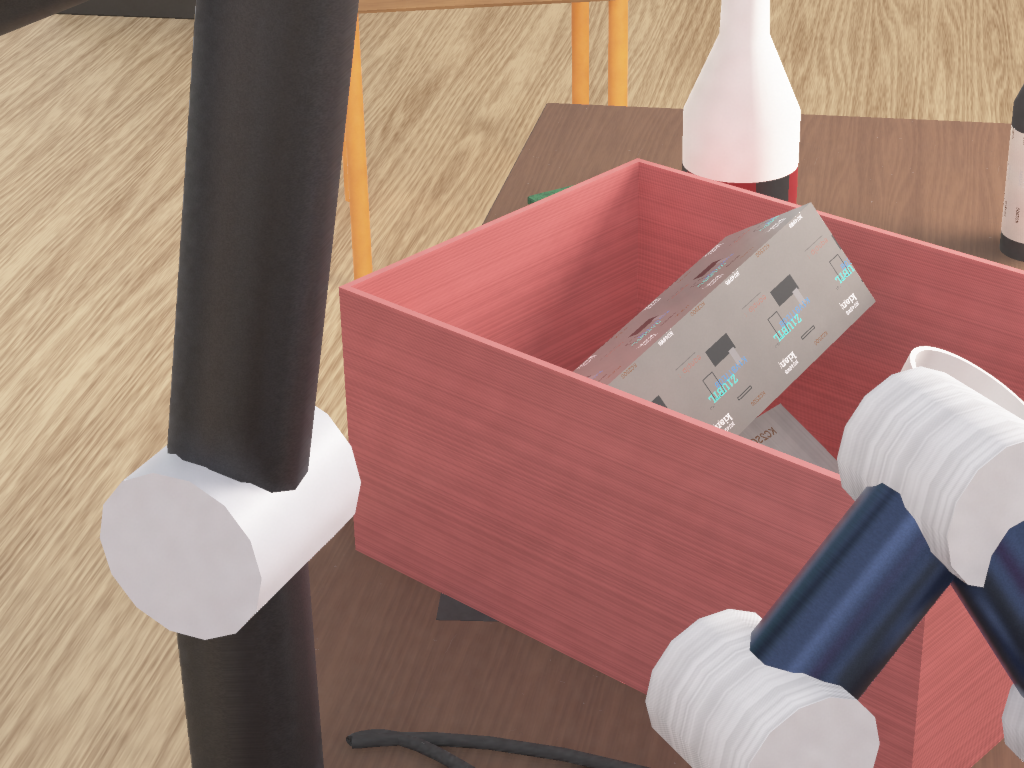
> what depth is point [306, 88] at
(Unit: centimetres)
roughly 71.6 cm
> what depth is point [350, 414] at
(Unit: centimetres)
roughly 114.5 cm
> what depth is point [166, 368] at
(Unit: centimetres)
roughly 278.3 cm
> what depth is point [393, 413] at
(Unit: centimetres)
roughly 111.8 cm
